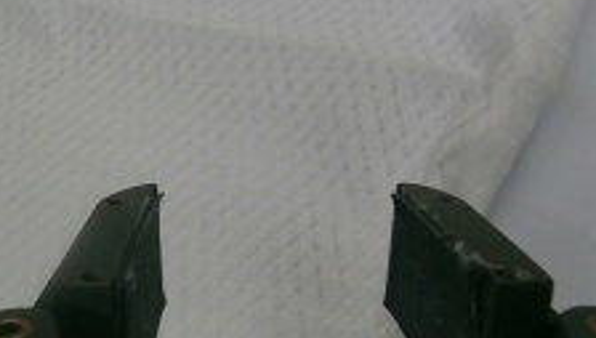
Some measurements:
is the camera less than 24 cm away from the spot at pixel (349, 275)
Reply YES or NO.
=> YES
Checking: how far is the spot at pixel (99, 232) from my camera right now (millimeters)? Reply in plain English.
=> Measured from the camera, the spot at pixel (99, 232) is 85 mm away.
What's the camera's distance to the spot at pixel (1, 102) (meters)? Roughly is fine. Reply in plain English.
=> The spot at pixel (1, 102) lies at roughly 0.21 m from the camera.
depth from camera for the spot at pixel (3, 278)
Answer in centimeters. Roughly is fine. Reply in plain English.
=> Measured from the camera, the spot at pixel (3, 278) is 17 cm away.
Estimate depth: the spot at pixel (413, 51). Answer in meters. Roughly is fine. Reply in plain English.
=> The camera is separated from the spot at pixel (413, 51) by 0.20 m.
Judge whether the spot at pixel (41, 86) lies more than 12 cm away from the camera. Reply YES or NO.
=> YES
